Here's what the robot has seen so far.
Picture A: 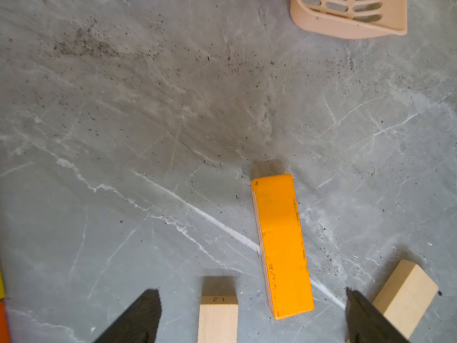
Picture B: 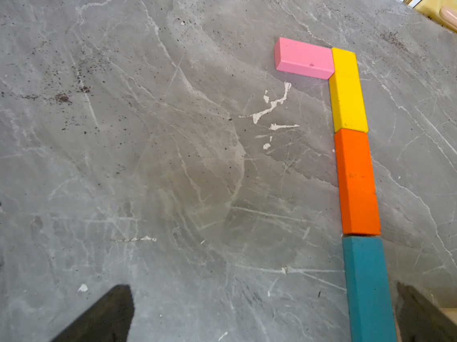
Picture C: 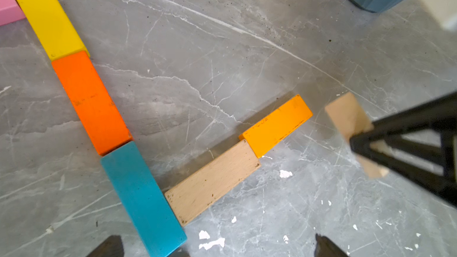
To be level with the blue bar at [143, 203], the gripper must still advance 0.057 metres.
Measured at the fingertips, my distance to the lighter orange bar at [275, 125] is 0.143 metres.
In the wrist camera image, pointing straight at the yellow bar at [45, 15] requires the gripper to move up.
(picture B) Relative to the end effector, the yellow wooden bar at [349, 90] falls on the right.
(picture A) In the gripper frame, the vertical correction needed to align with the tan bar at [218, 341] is 0.066 metres down.
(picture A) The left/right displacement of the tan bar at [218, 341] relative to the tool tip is 0.019 metres to the left.
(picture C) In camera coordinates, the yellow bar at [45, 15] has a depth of 0.179 metres.
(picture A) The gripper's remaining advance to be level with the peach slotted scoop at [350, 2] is 0.174 metres.
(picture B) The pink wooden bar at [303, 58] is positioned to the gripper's right.
